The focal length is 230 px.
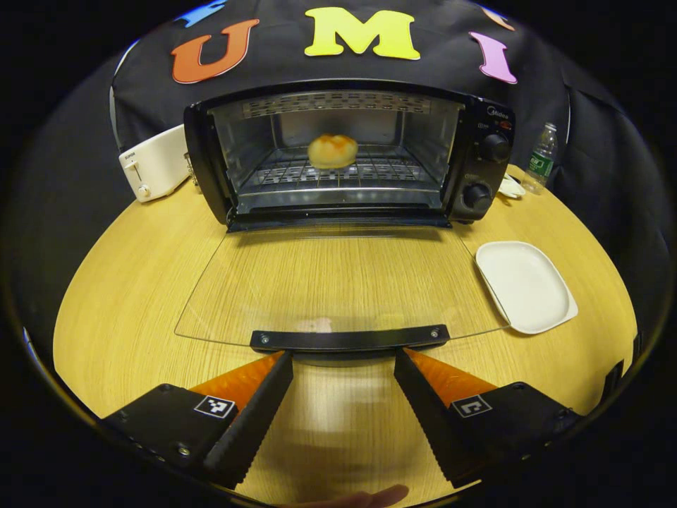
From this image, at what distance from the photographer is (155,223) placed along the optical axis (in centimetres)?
29.8

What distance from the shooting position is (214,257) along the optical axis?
23.7 centimetres

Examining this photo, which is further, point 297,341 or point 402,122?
point 402,122

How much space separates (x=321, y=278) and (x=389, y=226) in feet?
0.358

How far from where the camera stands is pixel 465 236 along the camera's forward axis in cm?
24.3

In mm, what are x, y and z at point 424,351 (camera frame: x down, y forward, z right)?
(85, 151, 66)

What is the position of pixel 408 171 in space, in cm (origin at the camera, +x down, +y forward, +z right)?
(-12.9, 27.9, 9.5)

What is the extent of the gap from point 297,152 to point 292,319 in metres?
0.328

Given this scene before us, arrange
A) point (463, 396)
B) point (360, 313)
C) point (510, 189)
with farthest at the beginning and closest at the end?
point (510, 189) → point (360, 313) → point (463, 396)

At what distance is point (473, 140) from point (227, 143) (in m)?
0.251

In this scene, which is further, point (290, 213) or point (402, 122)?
point (402, 122)

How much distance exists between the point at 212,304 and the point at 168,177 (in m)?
0.360

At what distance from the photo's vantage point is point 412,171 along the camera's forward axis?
0.904ft

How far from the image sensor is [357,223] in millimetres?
245

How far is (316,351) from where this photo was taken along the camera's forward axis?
0.474ft

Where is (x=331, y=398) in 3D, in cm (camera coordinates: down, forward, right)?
(11.6, 13.0, -0.6)

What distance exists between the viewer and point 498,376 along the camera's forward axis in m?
0.122

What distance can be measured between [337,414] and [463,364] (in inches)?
4.15

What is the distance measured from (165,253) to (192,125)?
0.196m

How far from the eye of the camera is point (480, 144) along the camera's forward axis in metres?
0.160

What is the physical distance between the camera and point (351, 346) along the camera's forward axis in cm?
14.2

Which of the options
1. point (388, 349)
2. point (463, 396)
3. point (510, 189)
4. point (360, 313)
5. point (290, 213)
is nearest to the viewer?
point (463, 396)

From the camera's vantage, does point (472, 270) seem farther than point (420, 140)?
No
